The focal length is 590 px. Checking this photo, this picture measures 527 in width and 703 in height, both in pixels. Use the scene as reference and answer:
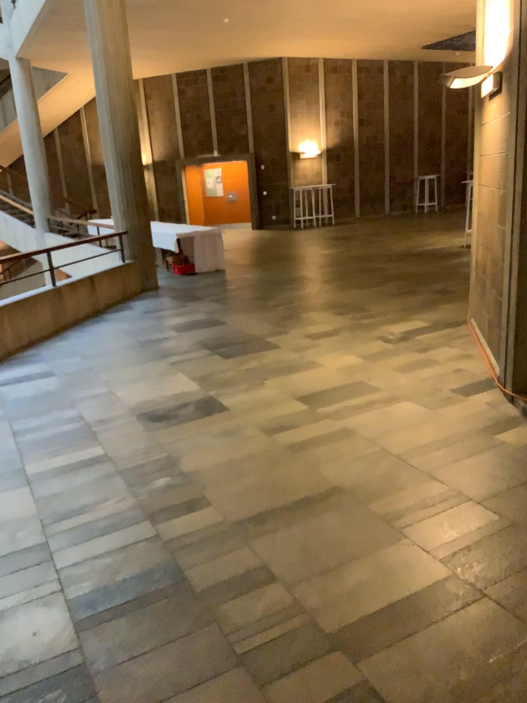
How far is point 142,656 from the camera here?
200 centimetres

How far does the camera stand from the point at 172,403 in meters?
4.25

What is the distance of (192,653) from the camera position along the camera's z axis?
1996mm

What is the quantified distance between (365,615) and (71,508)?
1.59 m

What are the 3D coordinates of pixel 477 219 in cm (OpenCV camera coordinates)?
(181, -104, 493)

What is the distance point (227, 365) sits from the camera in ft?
16.4

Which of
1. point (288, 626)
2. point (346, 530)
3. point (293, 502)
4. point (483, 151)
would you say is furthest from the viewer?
point (483, 151)

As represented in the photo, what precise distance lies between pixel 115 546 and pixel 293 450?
1194 millimetres

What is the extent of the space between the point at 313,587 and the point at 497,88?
3515mm

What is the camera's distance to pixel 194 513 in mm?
2844

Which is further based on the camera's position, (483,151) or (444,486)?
(483,151)

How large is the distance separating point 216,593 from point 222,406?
194 centimetres

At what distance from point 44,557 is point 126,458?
0.93m

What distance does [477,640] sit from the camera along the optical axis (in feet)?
6.46

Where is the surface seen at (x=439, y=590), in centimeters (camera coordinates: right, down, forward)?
(66, 92, 220)

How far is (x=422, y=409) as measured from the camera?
386 cm

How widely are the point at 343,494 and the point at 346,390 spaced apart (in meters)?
1.46

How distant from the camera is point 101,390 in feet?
15.3

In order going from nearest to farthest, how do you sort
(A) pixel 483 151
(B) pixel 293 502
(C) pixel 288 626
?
(C) pixel 288 626
(B) pixel 293 502
(A) pixel 483 151

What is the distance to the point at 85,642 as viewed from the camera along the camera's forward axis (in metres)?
2.08

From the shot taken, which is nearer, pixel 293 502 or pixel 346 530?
pixel 346 530

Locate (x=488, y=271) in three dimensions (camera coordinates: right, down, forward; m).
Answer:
(1.77, -0.56, 4.59)
